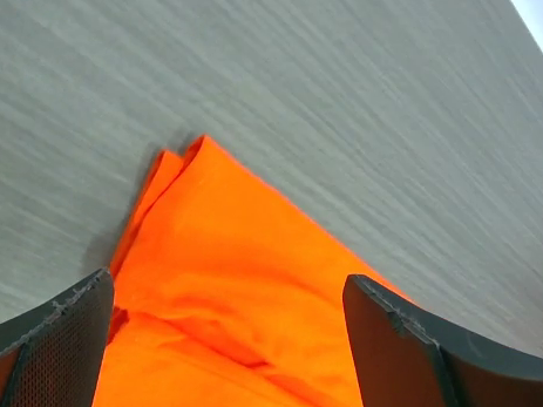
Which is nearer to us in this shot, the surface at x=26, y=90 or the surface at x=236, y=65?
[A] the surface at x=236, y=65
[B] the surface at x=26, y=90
B
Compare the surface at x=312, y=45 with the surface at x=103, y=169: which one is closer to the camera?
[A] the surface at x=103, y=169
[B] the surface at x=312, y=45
A
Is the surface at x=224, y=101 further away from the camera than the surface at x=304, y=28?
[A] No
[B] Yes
A
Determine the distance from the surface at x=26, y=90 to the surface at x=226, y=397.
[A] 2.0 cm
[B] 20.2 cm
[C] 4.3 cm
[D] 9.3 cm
B
